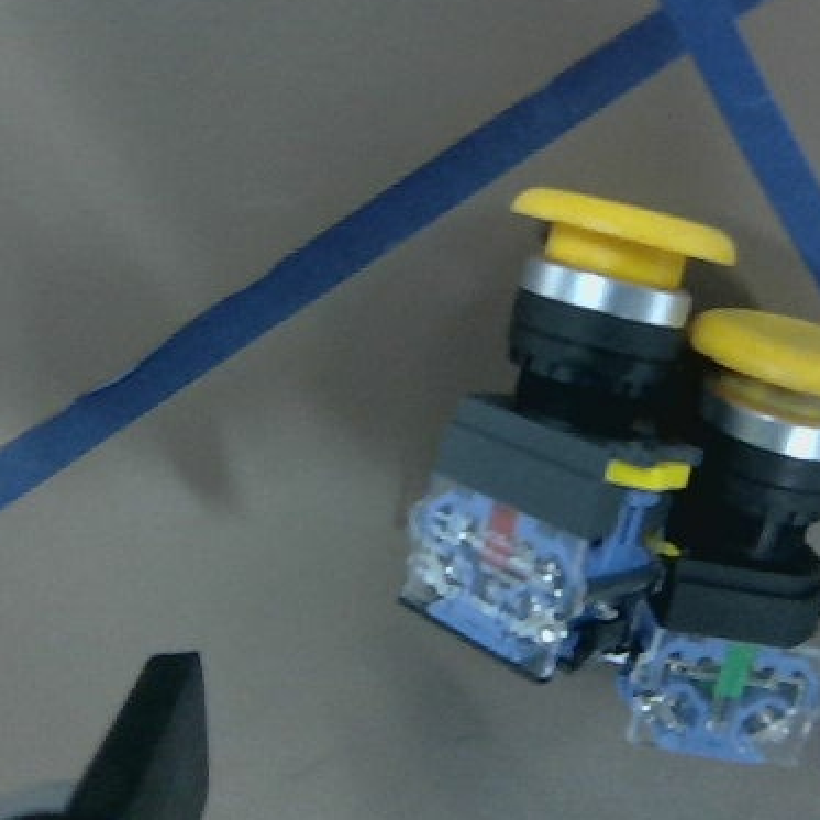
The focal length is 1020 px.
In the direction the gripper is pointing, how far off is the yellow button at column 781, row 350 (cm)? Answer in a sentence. Along the gripper's pointing direction, the yellow button at column 781, row 350 lies ahead of the fingertips by 2.0 cm.
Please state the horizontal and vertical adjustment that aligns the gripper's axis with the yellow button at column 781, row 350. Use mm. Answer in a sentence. The alignment correction needed for the yellow button at column 781, row 350 in the end effector's frame is 48 mm right and 48 mm up.
